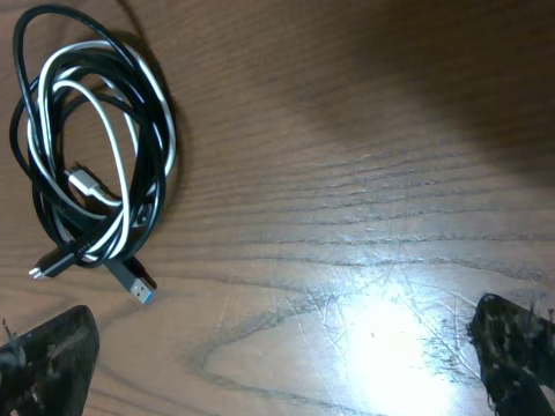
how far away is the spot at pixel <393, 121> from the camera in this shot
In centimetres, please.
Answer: 15.2 cm
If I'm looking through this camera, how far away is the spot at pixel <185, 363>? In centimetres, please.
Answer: 23.0 cm
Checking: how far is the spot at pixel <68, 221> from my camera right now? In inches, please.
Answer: 9.2 in
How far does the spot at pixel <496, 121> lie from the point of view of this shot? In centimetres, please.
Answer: 13.8 cm
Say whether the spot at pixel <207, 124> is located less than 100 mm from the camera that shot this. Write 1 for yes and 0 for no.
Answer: 0
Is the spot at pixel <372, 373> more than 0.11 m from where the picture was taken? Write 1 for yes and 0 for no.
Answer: 1
